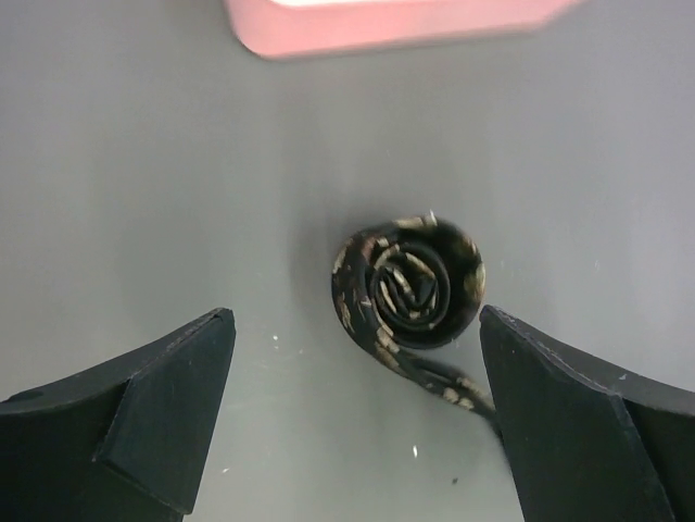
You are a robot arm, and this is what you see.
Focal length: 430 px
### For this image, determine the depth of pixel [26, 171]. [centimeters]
Approximately 24.9 centimeters.

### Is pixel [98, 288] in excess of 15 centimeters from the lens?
Yep

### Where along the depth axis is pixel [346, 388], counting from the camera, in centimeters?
Its depth is about 31.2 centimeters.

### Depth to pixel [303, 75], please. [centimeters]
Approximately 30.8 centimeters.

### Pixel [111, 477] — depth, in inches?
Roughly 3.0 inches.

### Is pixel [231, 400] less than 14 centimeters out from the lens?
Nope

